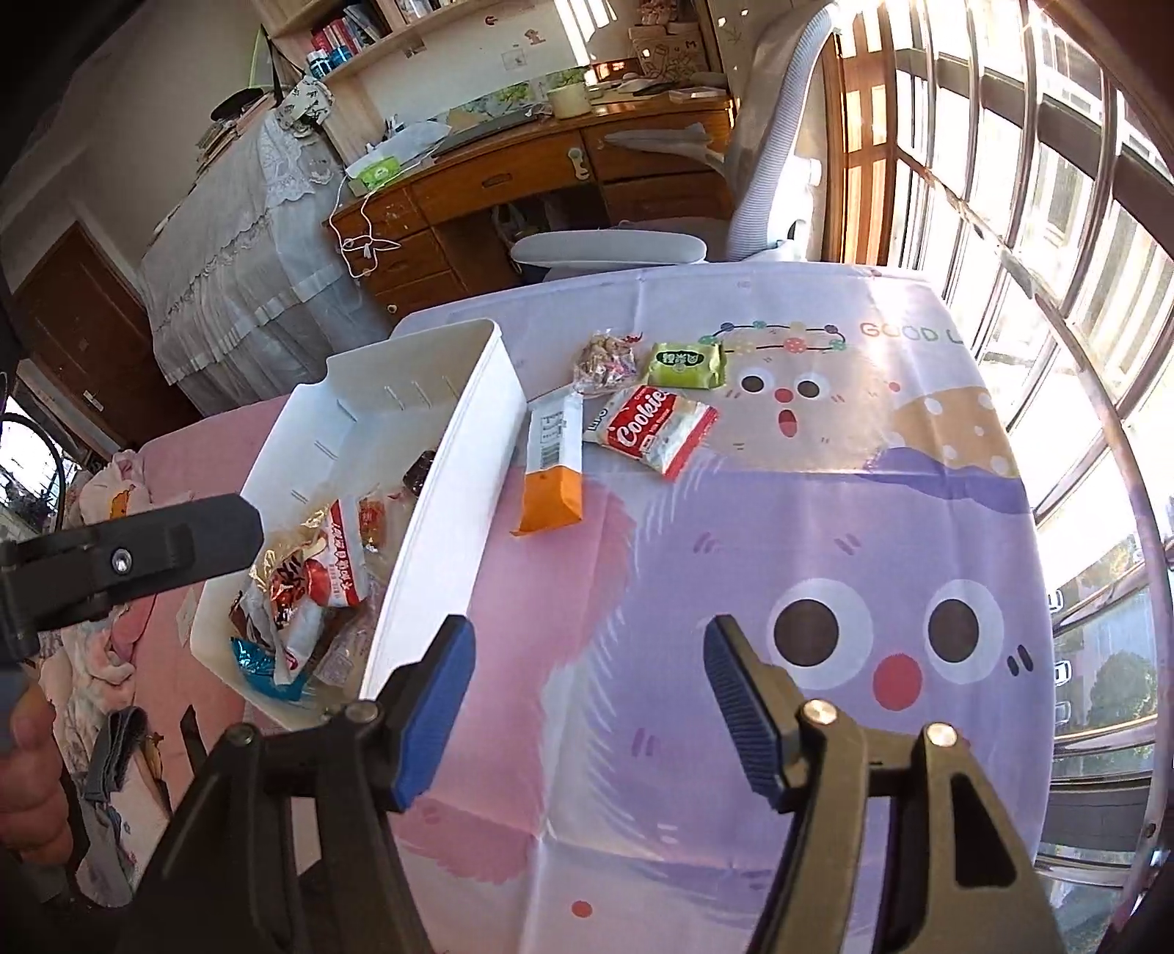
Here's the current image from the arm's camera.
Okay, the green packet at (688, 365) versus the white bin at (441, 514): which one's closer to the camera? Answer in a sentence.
Of the green packet at (688, 365) and the white bin at (441, 514), the lower depth value goes to the white bin.

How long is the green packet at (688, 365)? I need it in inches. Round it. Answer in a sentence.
The actual length of the green packet at (688, 365) is close to 2 in.

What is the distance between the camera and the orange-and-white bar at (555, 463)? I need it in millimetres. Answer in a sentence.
The range from the camera to the orange-and-white bar at (555, 463) is 305 mm.

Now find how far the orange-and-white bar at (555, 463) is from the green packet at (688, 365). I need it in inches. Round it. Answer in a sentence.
The 3D distance between the green packet at (688, 365) and the orange-and-white bar at (555, 463) comes to 5 in.

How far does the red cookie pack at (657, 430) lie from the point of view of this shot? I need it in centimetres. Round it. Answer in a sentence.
The distance between the lens and the red cookie pack at (657, 430) is 31 cm.

